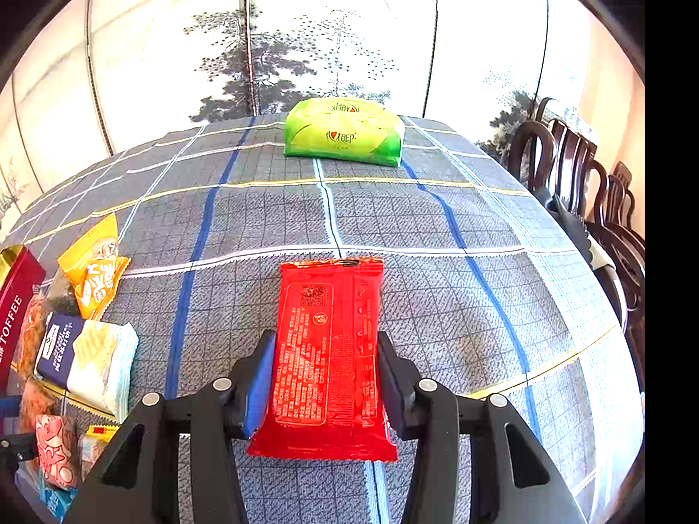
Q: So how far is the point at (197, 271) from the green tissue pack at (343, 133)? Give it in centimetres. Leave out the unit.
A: 19.9
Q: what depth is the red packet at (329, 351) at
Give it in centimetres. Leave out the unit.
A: 11.0
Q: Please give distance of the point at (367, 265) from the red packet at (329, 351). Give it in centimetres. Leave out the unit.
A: 5.6
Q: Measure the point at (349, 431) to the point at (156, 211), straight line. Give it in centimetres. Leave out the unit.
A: 25.2
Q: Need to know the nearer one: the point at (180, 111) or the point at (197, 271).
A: point at (197, 271)
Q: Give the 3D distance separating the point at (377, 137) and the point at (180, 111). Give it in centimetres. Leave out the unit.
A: 57.1
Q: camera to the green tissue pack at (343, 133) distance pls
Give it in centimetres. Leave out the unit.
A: 23.5
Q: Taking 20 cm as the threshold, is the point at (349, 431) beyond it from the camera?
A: no
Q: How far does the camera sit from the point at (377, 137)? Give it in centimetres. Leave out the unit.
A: 23.3
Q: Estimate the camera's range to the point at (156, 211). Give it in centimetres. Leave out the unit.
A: 20.6
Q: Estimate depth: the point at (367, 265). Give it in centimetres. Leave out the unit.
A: 14.2
